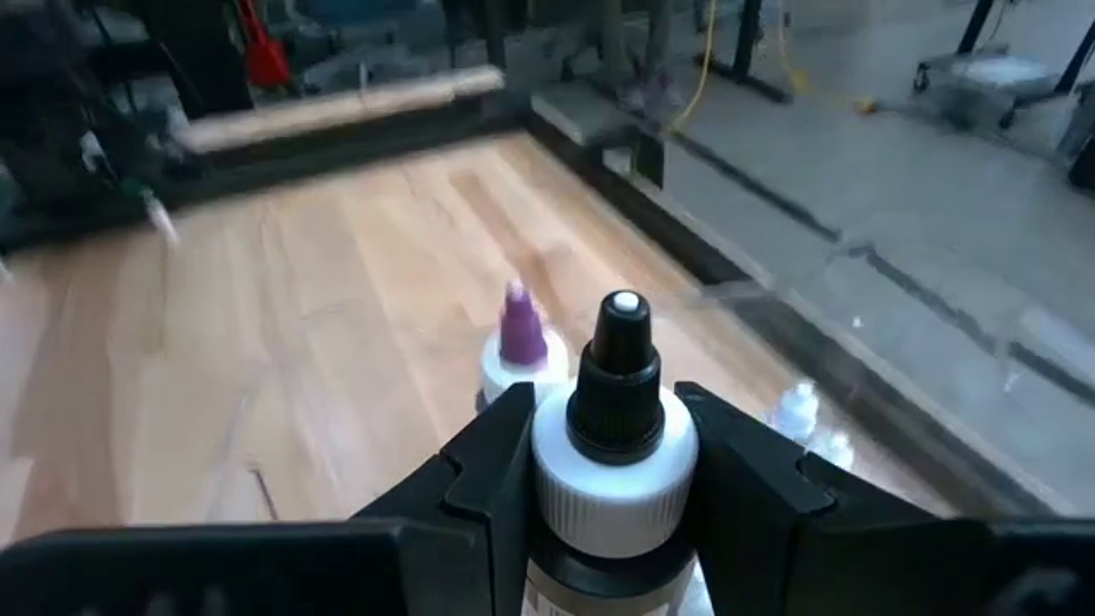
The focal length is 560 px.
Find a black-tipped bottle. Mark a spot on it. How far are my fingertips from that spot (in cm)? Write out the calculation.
Where the fingertips would meet: at (612, 402), depth ≈ 10.9 cm
Black-tipped bottle: at (615, 449), depth ≈ 8.2 cm
Forward = object depth − fingertip depth = 8.2 − 10.9 = -2.7 cm
Right of the fingertips ≈ -0.2 cm
Down from the fingertips ≈ 0.2 cm
Straight-line distance = √(forward² + right² + down²) = √((-2.7)² + (-0.2)² + 0.2²) = 2.7 cm
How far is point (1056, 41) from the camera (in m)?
2.694
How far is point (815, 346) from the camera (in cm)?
28.6
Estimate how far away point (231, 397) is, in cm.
29.1
